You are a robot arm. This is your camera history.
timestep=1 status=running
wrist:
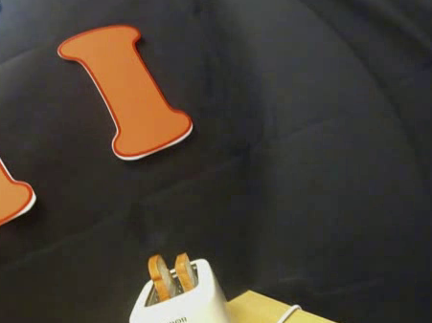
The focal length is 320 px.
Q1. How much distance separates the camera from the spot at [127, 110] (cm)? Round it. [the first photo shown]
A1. 54 cm.

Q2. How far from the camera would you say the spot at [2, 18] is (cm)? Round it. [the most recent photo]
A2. 50 cm.

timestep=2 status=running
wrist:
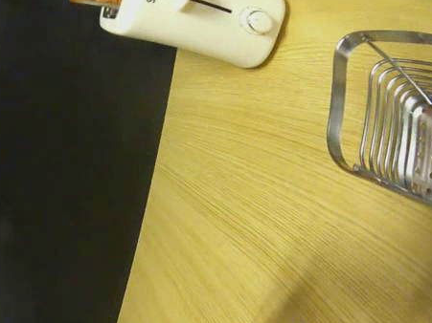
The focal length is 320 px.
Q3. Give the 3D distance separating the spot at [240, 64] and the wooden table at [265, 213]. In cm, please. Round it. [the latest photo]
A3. 19 cm.

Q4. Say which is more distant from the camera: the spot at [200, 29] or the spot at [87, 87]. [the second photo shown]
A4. The spot at [87, 87].

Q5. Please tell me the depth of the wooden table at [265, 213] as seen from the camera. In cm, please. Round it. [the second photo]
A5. 32 cm.

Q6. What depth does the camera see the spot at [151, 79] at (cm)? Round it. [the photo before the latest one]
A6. 57 cm.

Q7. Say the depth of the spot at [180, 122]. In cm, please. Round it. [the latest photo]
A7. 49 cm.

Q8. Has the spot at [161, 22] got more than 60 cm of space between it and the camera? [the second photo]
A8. No.

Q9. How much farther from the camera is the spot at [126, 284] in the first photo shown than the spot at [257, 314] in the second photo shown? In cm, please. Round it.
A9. 21 cm.

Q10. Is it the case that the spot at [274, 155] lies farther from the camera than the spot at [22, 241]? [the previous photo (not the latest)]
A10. Yes.

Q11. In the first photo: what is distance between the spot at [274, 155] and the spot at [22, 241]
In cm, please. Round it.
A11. 52 cm.

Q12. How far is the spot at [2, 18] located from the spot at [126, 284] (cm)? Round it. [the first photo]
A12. 70 cm.

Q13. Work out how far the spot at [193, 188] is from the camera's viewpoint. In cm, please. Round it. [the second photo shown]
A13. 44 cm.

